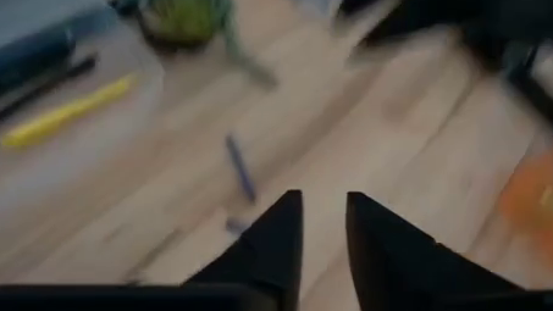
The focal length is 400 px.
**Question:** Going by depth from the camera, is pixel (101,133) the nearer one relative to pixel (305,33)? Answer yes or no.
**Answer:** yes

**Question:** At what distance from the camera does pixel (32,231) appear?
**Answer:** 37.2 cm

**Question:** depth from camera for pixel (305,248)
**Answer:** 45.5 cm

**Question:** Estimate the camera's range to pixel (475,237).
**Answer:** 54.3 cm

